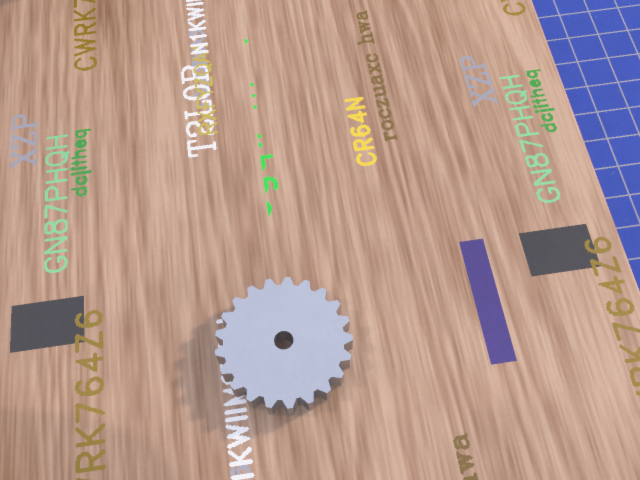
How far does the camera sit from the gear located at column 291, row 365? Give it in metres. A rough figure will do. -> Approximately 0.29 metres.
From this vantage point, how far off is point column 562, row 174? Give it in metres. A rough figure will do. -> Approximately 0.34 metres.
Checking: how far is point column 272, row 377 from my camera right now? Give it in metres. A rough figure will do. -> Approximately 0.29 metres.
